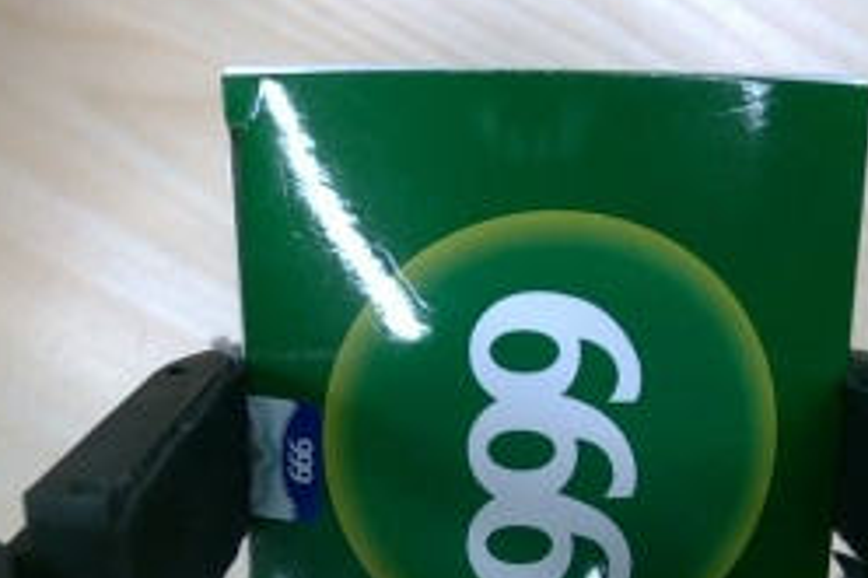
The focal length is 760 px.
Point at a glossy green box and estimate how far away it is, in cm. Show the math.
Pixel: (547, 246)
Edge pixels: (323, 411), (838, 411)
Apparent size = 838 - 323 = 515 px
Actual size ~ 6.1 cm
Depth = focal length * actual size / apparent size = 760 * 6.1 / 515 = 9.0 cm
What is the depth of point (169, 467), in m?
0.072
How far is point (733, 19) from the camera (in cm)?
24.3
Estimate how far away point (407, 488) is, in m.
0.091
